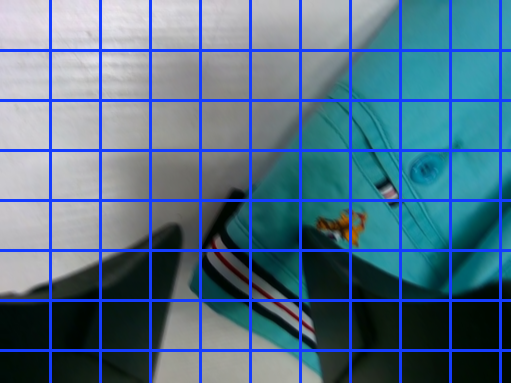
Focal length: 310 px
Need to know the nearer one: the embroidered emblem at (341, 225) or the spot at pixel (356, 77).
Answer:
spot at pixel (356, 77)
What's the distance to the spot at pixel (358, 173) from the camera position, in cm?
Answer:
13.8
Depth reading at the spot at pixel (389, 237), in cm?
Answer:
16.2
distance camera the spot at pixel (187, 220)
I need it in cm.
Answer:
15.3
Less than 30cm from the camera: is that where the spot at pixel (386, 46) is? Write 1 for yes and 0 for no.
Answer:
1
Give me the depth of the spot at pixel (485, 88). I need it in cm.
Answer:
13.4
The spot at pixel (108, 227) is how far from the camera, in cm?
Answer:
14.6
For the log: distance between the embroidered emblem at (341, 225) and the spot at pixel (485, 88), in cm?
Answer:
8.6
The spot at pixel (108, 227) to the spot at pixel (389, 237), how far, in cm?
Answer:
14.0
